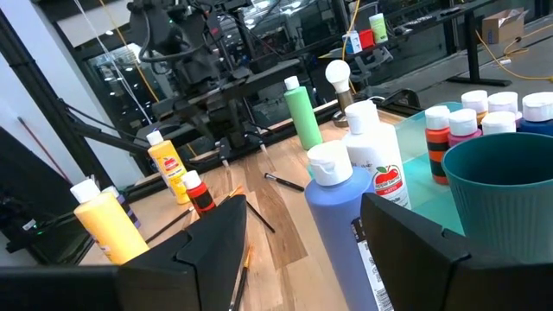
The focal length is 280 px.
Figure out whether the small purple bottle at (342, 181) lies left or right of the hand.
Right.
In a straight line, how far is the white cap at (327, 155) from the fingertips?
3.4 in.
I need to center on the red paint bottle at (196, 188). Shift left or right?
Left.
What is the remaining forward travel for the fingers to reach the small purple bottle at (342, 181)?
3.1 in.
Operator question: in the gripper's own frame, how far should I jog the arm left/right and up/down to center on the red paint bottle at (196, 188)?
6.0 in to the left, 6.2 in down.
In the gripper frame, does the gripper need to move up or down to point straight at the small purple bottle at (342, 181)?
Down.
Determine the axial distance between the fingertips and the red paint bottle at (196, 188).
12.6 in.
